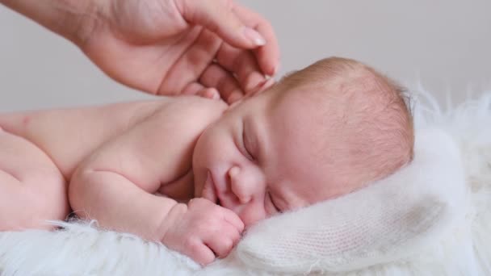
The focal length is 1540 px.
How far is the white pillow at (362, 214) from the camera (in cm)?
77.7
